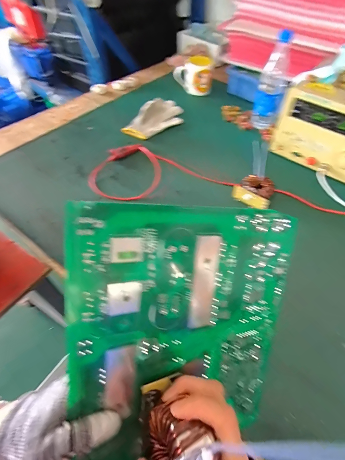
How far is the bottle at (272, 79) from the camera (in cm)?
67.8
